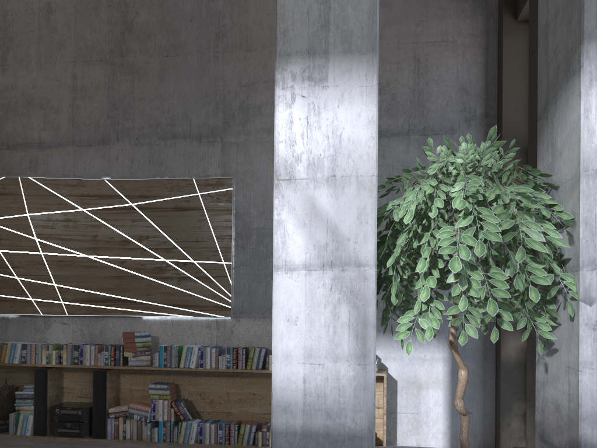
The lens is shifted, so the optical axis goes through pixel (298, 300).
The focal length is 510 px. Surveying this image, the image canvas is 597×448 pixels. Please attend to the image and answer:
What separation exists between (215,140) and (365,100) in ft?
12.8

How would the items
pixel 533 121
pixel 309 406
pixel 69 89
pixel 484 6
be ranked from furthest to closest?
pixel 69 89 > pixel 484 6 > pixel 533 121 > pixel 309 406

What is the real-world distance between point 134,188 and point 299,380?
4356 mm

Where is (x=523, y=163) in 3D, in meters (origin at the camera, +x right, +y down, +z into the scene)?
(2.19, -1.35, 4.99)

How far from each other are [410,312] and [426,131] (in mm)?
3823

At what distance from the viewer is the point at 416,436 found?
5271mm

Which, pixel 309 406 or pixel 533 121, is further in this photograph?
pixel 533 121

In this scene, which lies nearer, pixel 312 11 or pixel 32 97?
pixel 312 11

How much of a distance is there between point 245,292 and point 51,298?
2.19 m

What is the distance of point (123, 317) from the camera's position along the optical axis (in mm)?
5699

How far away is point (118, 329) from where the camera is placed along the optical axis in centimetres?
571

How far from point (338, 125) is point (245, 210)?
142 inches

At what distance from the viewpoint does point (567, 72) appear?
79.1 inches

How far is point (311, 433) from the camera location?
6.56 feet

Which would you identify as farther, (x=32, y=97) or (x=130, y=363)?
(x=32, y=97)

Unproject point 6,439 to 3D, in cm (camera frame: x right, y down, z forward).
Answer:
(-312, 148, 546)

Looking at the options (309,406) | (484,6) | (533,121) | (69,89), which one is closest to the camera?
(309,406)

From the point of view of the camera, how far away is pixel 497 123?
519cm

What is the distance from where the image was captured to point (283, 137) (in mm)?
2024

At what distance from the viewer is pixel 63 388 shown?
18.9 feet

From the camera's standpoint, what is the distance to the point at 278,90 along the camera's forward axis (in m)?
2.03

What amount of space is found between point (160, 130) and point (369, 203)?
437cm

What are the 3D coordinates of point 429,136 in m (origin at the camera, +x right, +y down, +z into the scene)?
(1.36, -1.70, 5.28)
